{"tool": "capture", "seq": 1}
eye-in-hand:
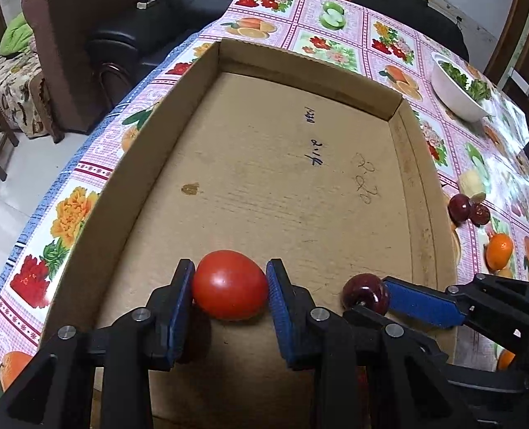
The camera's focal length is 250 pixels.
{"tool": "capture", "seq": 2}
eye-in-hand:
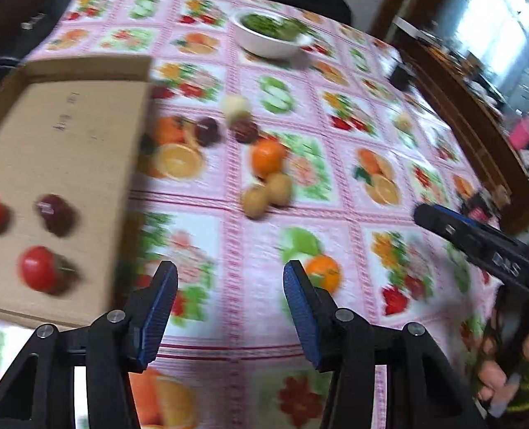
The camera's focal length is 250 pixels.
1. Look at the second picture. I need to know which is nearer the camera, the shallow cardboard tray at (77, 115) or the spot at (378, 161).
The shallow cardboard tray at (77, 115) sits closer.
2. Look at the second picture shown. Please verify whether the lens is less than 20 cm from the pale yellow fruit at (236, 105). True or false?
False
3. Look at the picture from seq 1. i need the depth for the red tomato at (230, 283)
About 10.2 cm from the camera.
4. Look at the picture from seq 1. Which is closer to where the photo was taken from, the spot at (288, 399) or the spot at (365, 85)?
Should be the spot at (288, 399).
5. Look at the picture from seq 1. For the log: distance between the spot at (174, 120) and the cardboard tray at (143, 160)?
Best guess: 4.5 cm.
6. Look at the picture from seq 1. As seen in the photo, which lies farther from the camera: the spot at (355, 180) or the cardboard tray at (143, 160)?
The spot at (355, 180) is deeper.
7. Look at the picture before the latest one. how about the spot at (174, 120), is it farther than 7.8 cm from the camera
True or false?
True
